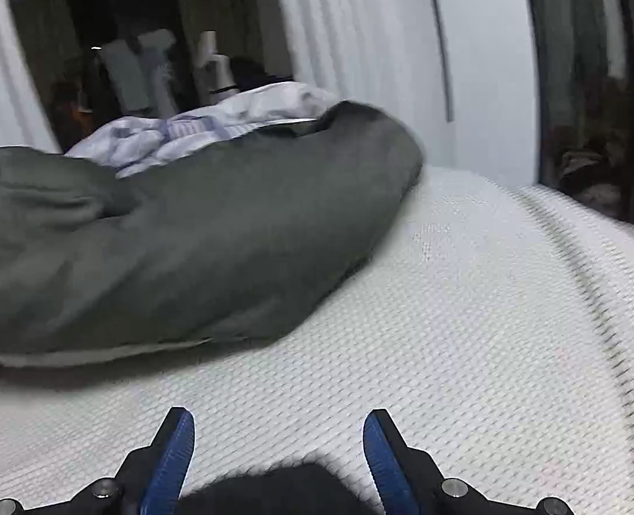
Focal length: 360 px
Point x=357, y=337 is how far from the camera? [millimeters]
378mm

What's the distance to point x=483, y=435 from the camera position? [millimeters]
251mm

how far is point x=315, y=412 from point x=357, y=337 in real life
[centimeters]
10.2cm

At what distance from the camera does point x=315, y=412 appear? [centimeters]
30.3cm

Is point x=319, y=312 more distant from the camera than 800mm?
nope

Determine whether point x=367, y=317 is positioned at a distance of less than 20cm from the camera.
nope

